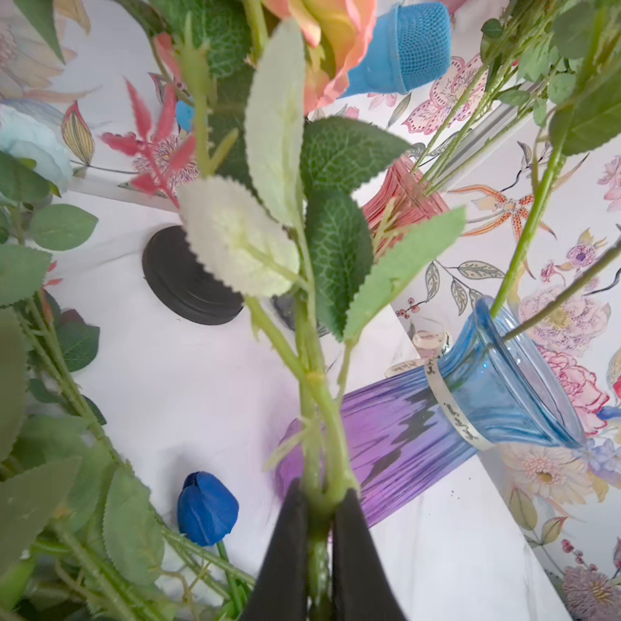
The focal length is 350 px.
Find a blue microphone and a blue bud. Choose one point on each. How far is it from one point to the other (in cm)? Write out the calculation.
Blue microphone: pixel (408, 57), depth ≈ 22.2 cm
Blue bud: pixel (208, 503), depth ≈ 22.1 cm
Difference in the image plane ≈ 29.5 cm
Depth difference = 22.2 − 22.1 = 0.1 cm
Distance = √(difference in the image plane² + depth difference²) = √(29.5² + 0.1²) = 29.5 cm
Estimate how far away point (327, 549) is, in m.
0.078
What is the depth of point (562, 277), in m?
0.597
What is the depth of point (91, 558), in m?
0.166
